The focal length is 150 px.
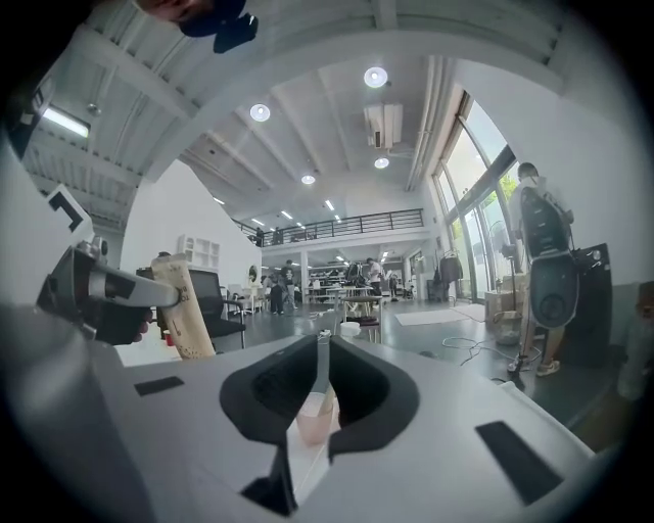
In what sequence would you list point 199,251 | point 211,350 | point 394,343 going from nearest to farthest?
point 211,350
point 394,343
point 199,251

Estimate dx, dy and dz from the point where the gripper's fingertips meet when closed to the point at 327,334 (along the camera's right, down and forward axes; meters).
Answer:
(0.022, 1.108, 2.140)

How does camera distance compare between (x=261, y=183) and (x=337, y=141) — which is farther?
(x=261, y=183)

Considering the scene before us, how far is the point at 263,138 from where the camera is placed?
4279mm

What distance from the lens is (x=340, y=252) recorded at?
249.17 inches

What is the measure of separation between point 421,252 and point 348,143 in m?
4.965

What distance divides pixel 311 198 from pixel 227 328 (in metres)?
7.014

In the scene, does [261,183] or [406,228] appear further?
[261,183]

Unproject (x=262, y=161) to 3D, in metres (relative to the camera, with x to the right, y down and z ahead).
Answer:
(-2.580, -3.915, 5.334)

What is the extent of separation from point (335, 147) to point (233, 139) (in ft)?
12.105

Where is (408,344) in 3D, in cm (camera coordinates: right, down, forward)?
(100.1, 104.8, 162.6)

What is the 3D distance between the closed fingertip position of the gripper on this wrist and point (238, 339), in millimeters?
2586

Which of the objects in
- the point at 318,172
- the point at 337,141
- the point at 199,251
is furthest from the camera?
the point at 318,172

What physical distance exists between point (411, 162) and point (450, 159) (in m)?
1.927

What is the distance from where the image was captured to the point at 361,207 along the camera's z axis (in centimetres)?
600.8

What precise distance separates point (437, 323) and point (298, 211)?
7457mm

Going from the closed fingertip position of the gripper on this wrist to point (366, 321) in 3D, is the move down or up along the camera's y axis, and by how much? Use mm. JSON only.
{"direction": "down", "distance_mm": 562}

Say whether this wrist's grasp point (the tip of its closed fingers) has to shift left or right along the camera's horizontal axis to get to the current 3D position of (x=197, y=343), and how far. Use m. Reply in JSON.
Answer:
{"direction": "left", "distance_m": 0.151}

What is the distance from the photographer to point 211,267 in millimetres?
3202

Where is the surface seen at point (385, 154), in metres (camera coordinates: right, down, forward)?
(2.105, -3.729, 4.687)

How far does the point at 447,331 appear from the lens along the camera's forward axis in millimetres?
1776

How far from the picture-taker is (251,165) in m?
5.345

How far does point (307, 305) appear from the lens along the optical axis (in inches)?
219.88

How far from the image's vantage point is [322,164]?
19.011ft

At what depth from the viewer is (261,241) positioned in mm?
7012

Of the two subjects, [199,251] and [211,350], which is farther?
[199,251]

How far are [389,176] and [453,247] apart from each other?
3809mm
